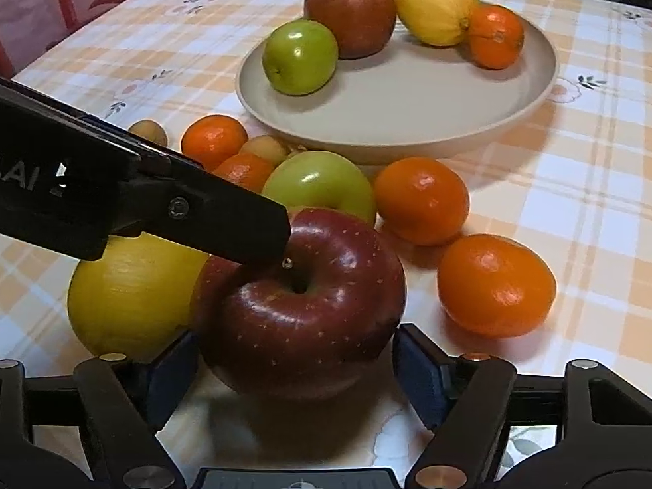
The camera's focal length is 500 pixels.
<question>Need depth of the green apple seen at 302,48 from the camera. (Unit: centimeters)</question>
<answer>28.2 cm</answer>
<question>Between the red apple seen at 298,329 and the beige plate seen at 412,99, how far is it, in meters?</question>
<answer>0.205 m</answer>
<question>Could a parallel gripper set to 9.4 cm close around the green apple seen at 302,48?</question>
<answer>yes</answer>
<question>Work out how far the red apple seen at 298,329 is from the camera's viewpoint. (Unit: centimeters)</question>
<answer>11.6 cm</answer>
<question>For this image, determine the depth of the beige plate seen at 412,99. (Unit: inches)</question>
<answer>11.1 in</answer>
